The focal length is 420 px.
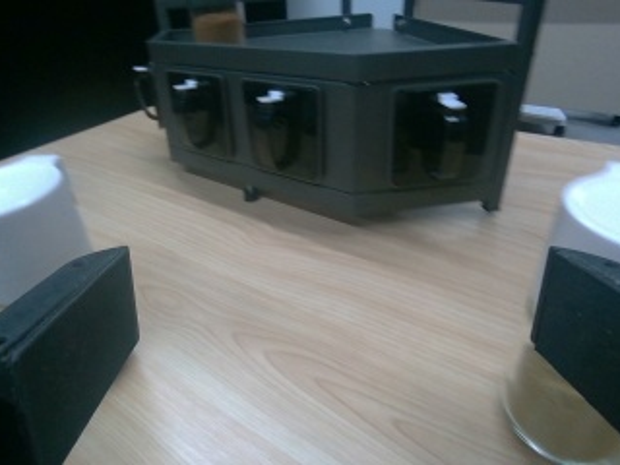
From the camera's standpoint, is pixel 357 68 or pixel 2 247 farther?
pixel 357 68

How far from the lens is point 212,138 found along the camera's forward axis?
17.13 inches

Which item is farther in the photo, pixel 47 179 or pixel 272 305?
pixel 272 305

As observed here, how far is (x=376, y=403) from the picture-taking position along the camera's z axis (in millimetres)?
237

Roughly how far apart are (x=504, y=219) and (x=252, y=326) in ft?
0.852

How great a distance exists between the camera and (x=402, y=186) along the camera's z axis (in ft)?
1.224

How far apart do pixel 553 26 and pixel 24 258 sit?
1670 millimetres

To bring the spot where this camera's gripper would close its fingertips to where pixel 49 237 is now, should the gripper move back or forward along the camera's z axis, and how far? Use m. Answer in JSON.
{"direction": "forward", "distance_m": 0.079}

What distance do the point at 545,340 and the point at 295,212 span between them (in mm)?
339

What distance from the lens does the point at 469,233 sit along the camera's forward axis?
38.3cm

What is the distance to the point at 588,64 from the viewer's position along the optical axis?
1.405m

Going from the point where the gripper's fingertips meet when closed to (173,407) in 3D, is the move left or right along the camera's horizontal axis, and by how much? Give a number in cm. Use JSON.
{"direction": "left", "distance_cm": 8.2}

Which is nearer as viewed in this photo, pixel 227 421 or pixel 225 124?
pixel 227 421

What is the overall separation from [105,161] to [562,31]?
1490mm

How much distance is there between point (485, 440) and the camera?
8.57 inches

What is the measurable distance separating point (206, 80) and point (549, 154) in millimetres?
414

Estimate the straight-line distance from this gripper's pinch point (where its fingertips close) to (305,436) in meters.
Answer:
0.147

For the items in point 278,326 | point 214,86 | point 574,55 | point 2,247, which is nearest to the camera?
point 2,247

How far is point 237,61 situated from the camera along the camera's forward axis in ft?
1.259

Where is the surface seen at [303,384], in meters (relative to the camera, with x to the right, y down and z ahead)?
(-0.004, 0.089, 0.246)

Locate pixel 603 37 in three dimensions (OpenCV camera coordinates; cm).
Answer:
(92.1, -61.2, 134.6)

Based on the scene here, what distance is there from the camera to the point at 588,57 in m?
1.393

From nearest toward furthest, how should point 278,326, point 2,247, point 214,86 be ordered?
point 2,247
point 278,326
point 214,86

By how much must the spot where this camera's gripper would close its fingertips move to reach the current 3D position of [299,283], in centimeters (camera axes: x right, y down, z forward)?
(-1.3, 3.3, 21.1)

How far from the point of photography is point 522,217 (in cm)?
40.3

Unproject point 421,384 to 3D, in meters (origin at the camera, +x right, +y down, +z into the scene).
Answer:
(0.065, 0.089, 0.248)

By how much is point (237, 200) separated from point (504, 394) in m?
0.307
